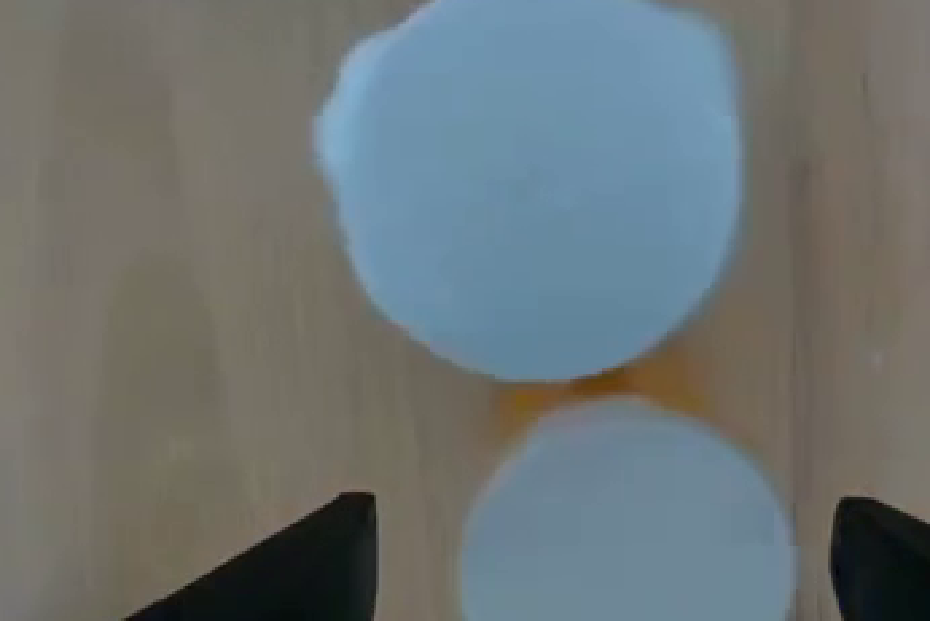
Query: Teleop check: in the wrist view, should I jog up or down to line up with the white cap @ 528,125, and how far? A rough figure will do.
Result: 2 in up.
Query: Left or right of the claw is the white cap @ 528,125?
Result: Left.
